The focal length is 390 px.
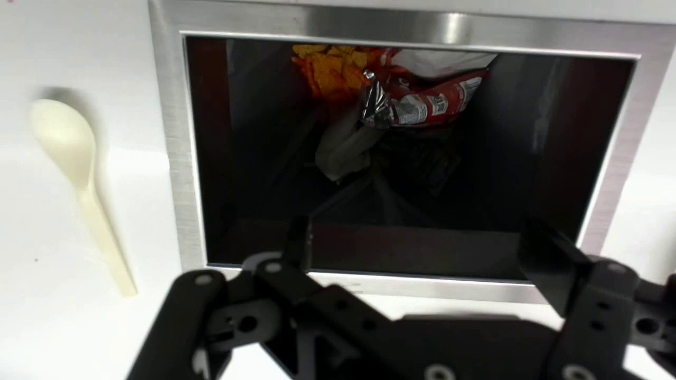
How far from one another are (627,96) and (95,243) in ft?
1.160

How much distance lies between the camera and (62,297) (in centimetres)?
29.4

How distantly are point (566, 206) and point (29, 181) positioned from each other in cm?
36.3

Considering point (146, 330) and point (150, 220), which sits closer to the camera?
point (150, 220)

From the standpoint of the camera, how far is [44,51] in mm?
223

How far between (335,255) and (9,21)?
242mm

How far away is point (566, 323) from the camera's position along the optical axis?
8.6 cm

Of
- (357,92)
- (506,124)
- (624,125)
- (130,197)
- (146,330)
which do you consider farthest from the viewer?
(357,92)

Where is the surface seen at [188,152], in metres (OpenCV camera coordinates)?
(-0.095, -0.024, 0.243)

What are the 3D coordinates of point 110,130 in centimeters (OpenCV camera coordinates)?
(-14.3, -3.8, 24.1)

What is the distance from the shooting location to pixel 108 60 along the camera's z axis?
22.5 centimetres

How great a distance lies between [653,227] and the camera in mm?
260

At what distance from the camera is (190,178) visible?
0.250m

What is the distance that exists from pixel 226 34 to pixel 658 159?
0.890ft

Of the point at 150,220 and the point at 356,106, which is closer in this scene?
the point at 150,220

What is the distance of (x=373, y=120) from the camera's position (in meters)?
0.521

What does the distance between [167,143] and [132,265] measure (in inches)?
4.00

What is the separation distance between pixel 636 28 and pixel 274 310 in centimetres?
23.9

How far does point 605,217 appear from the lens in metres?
0.253

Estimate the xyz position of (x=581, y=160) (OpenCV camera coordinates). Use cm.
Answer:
(15.8, -2.0, 25.5)

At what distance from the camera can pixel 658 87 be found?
0.221 meters

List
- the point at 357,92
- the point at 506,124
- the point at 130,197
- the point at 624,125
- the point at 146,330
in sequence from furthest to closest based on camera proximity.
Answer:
1. the point at 357,92
2. the point at 506,124
3. the point at 146,330
4. the point at 130,197
5. the point at 624,125

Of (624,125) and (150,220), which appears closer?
(624,125)
